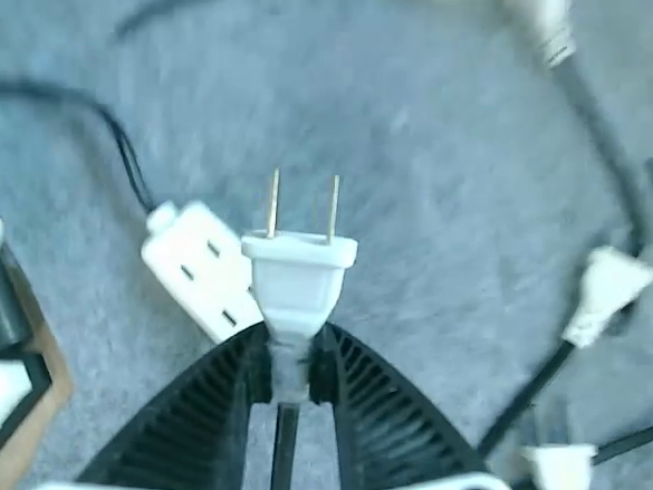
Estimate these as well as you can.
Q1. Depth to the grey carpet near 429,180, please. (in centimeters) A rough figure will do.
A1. 21 cm

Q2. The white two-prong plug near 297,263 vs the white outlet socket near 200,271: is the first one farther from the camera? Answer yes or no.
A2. no

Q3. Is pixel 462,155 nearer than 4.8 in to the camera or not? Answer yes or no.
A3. no

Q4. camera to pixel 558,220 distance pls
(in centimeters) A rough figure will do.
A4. 21 cm

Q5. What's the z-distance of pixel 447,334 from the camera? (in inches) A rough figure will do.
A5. 8 in

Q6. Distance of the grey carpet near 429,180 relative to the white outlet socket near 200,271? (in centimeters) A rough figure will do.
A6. 10 cm

